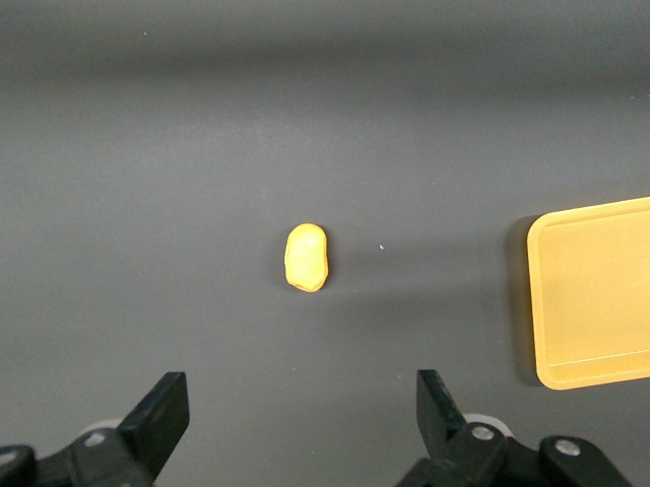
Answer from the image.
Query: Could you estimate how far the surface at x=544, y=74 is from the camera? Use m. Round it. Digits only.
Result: 0.52
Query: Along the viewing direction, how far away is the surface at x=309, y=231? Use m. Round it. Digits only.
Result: 0.52
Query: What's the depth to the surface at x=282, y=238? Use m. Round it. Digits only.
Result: 0.56
